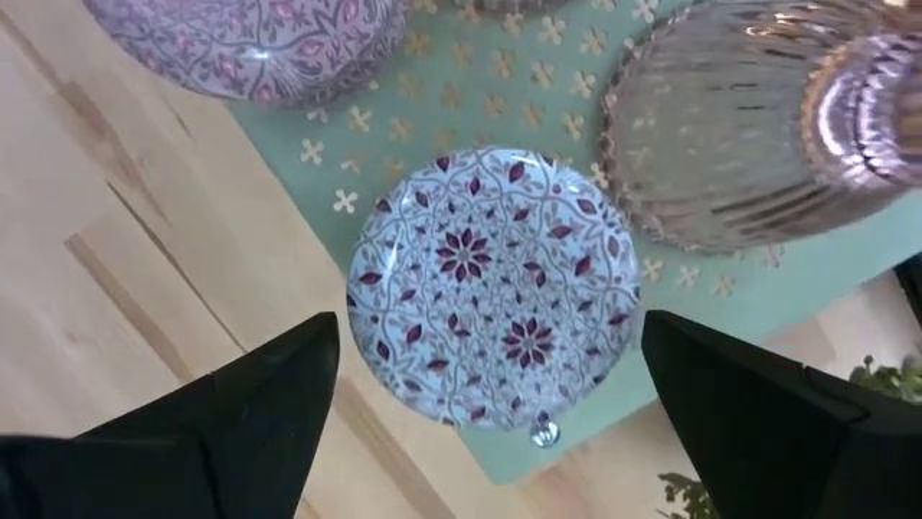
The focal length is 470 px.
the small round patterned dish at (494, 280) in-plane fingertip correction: left by 0.3 centimetres, up by 1.8 centimetres
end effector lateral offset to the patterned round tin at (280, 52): left by 4.2 centimetres
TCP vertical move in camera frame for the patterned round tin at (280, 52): up
